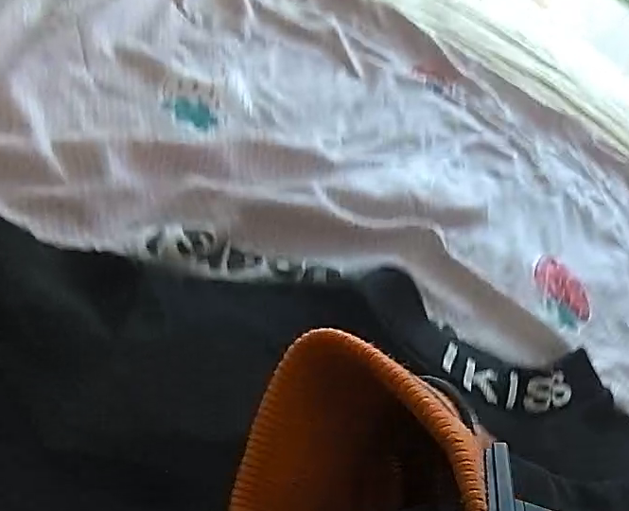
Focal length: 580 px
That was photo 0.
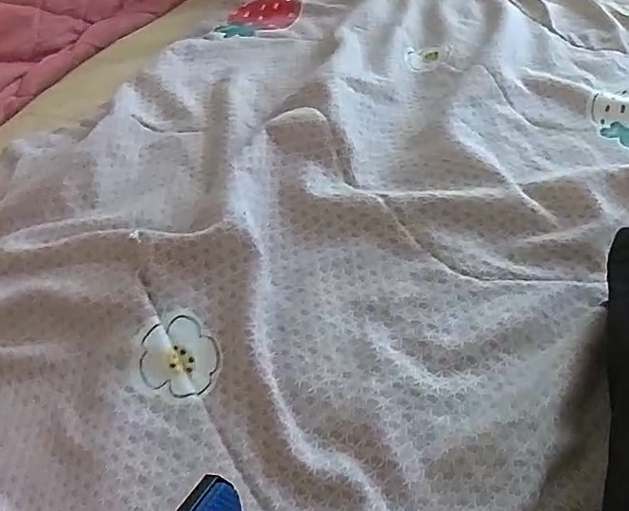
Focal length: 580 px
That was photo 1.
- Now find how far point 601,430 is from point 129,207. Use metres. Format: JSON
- {"estimate_m": 0.214}
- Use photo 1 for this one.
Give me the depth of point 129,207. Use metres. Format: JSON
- {"estimate_m": 0.256}
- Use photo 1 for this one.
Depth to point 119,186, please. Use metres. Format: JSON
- {"estimate_m": 0.269}
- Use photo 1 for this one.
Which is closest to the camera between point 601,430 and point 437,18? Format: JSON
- {"estimate": "point 601,430"}
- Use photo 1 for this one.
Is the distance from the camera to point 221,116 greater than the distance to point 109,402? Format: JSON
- {"estimate": true}
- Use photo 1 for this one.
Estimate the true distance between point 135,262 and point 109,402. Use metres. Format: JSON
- {"estimate_m": 0.057}
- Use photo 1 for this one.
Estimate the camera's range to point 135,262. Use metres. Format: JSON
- {"estimate_m": 0.222}
